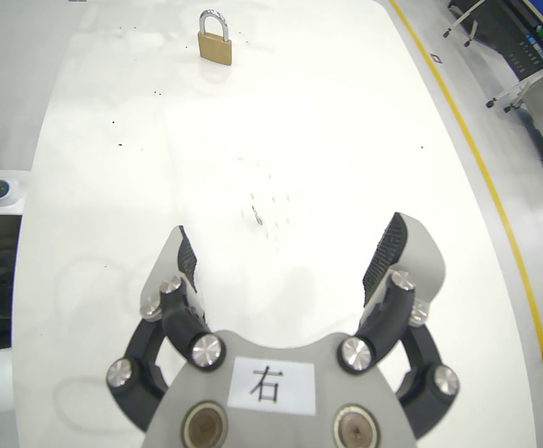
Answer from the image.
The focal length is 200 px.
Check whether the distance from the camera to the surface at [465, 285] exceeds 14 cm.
yes

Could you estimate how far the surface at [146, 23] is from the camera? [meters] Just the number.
0.287

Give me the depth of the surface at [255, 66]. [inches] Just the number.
11.6

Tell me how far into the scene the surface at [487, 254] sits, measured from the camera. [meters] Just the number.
0.275

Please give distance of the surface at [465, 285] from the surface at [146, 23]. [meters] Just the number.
0.598

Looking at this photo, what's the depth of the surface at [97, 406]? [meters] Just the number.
0.145

